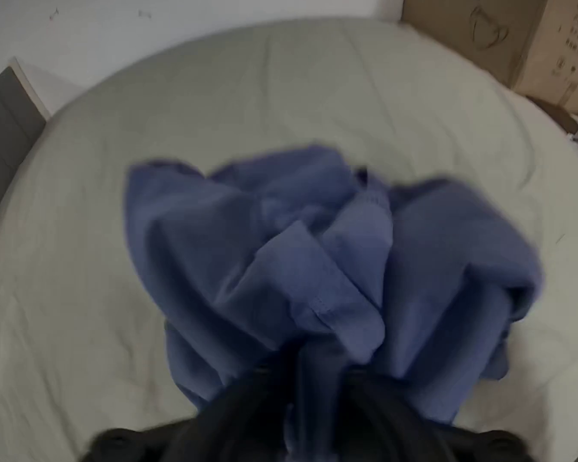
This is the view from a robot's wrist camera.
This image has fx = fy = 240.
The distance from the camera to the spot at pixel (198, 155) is 35.0 centimetres.
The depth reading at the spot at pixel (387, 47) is 54.3 centimetres.
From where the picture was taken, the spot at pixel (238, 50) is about 58.8 centimetres away.
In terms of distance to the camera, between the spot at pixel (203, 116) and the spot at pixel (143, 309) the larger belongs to the spot at pixel (203, 116).
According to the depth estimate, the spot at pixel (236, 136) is 36.3 centimetres from the camera.
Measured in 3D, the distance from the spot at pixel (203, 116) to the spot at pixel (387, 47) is 55.7 centimetres.
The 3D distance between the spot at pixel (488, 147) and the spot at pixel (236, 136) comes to 43.0 centimetres.
